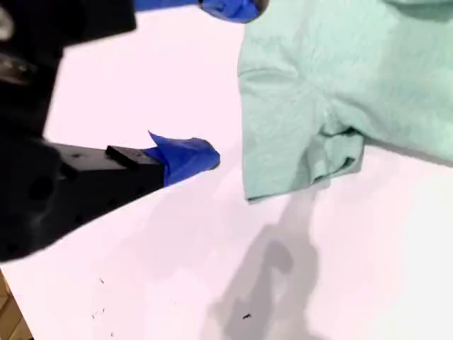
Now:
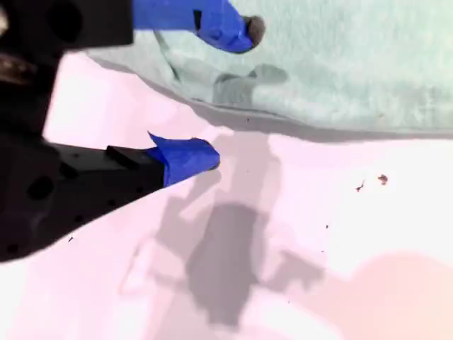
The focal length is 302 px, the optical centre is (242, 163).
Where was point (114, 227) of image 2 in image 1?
[320, 301]
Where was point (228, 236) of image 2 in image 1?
out of view
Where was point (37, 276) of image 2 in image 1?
[199, 325]
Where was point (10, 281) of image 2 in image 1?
[162, 318]
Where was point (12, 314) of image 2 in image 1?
out of view
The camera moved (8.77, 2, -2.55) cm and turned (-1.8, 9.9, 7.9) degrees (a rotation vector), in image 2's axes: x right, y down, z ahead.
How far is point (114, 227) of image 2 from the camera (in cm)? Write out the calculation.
In image 1: (320, 301)
Lens distortion: too large to triangulate
Depth ~ 16.7 cm
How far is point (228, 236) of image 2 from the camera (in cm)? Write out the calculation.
In image 1: out of view, so can't triangulate
Depth ~ 12.8 cm
